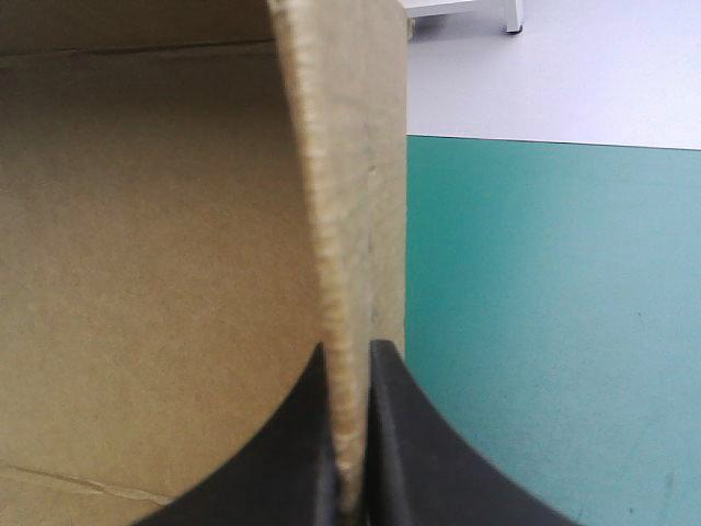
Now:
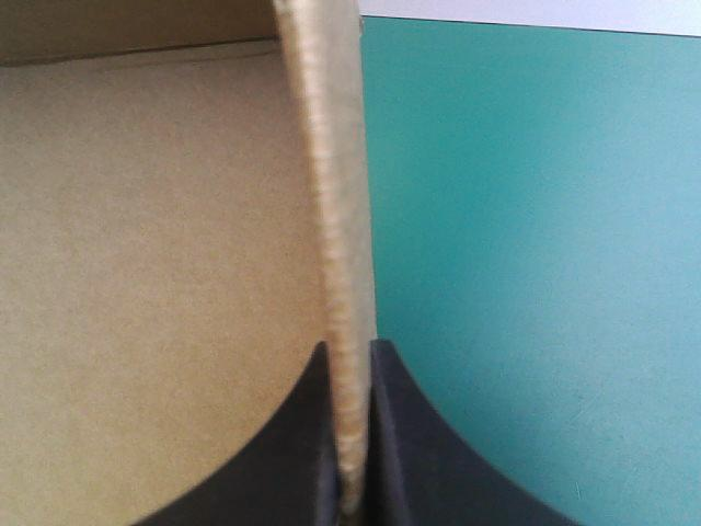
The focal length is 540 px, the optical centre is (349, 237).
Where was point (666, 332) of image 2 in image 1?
[593, 333]
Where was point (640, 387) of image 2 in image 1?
[579, 371]
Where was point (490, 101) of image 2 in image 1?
[457, 187]
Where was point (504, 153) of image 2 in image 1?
[470, 222]
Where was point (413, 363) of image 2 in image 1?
[415, 372]
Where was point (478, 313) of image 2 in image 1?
[461, 332]
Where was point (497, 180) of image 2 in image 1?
[467, 240]
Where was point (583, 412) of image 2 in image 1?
[542, 392]
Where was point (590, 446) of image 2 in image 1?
[550, 415]
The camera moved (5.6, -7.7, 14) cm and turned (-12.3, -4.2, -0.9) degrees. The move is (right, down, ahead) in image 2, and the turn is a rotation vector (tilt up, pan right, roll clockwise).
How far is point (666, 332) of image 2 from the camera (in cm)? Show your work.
In image 1: (593, 333)
Lens distortion: small
Corrected for the turn = (593, 333) rotated by (12.3, 4.2, 0.9) degrees = (637, 222)
Shift in y = 222 - 332 = -110 px
Pixels from centre = 222 - 237 = -15 px
Depth = (focal length · move down - pixels from centre · move ahead) / shift = (540 · (-7.7) - (-15) · 14) / (-110) = (-4158 - (-210)) / (-110) = -3948 / (-110) = 35.9 cm
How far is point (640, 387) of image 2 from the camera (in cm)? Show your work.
In image 1: (579, 371)
Lens distortion: small
Corrected for the turn = (579, 371) rotated by (12.3, 4.2, 0.9) degrees = (618, 259)
Shift in y = 259 - 387 = -128 px
Pixels from centre = 259 - 237 = 22 px
Depth = (focal length · move down - pixels from centre · move ahead) / shift = (540 · (-7.7) - 22 · 14) / (-128) = (-4158 - 308) / (-128) = -4466 / (-128) = 34.9 cm
